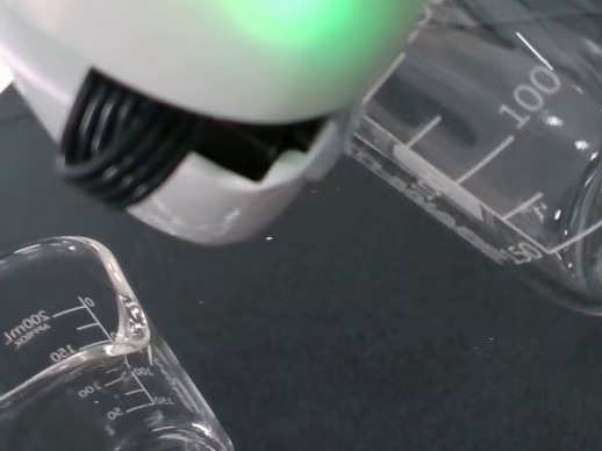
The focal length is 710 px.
camera-nearest of the surface at column 392, row 412 and the surface at column 287, row 285:
the surface at column 392, row 412
more distant: the surface at column 293, row 210 or the surface at column 62, row 223:
the surface at column 62, row 223
the surface at column 553, row 429 camera range:
9 inches
the surface at column 586, row 408 distance from lens:
9 inches
depth of the surface at column 363, row 412:
10 inches
